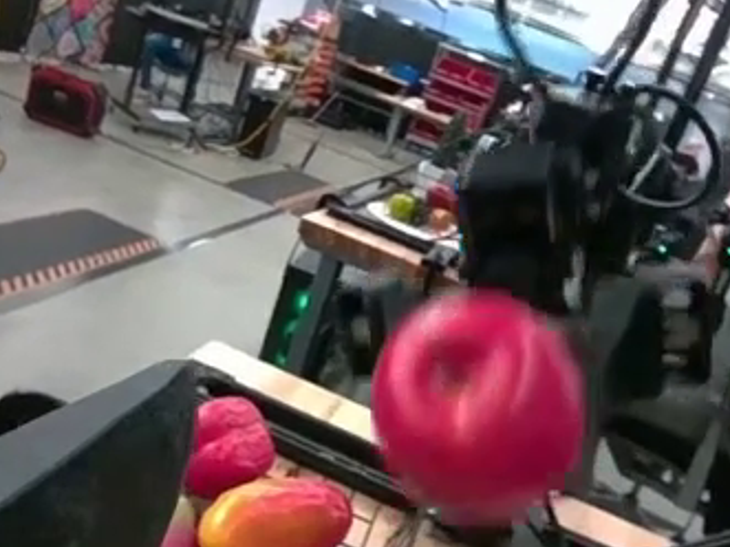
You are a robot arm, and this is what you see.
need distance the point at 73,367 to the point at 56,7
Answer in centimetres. distance from the point at 73,367 to the point at 56,7 is roughly 388 centimetres
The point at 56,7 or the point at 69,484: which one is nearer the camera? Between the point at 56,7 and the point at 69,484, the one more in the foreground is the point at 69,484.
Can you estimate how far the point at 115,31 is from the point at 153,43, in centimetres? The actual distance between the point at 153,43 and the point at 115,31 is close to 28 centimetres.
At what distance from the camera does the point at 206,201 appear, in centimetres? The photo places the point at 206,201 at a depth of 465 centimetres.
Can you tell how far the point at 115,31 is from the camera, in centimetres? The point at 115,31 is at a depth of 555 centimetres.
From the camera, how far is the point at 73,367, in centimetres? The distance between the camera and the point at 73,367 comes out to 242 centimetres.
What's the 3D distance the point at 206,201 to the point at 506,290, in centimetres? As the crow flies, the point at 206,201 to the point at 506,290 is 446 centimetres.
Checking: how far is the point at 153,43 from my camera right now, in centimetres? The point at 153,43 lies at roughly 562 centimetres from the camera.
